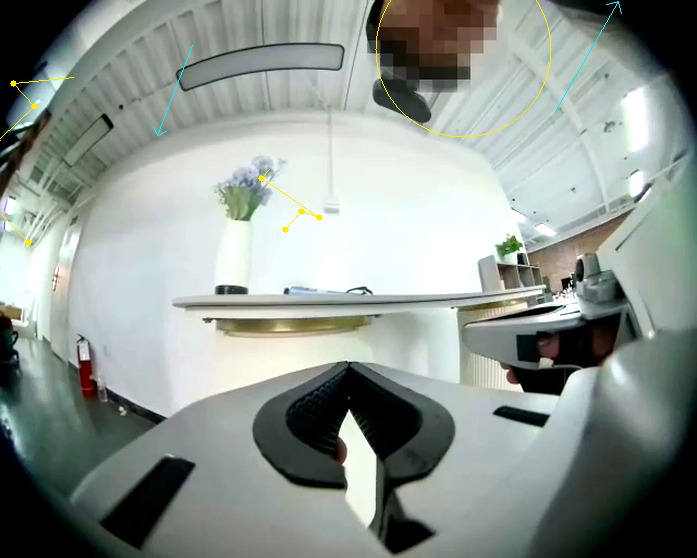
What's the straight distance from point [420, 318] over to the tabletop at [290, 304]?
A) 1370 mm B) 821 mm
B
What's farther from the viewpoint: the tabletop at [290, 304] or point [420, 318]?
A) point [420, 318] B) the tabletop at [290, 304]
A
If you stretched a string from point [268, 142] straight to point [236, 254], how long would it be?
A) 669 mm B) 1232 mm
B
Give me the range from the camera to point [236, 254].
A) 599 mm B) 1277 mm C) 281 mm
C
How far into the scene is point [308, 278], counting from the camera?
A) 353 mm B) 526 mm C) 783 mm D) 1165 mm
C
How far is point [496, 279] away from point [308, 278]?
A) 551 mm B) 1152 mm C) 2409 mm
B
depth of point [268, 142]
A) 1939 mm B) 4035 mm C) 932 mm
C
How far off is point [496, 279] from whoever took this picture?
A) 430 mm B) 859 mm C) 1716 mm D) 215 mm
B
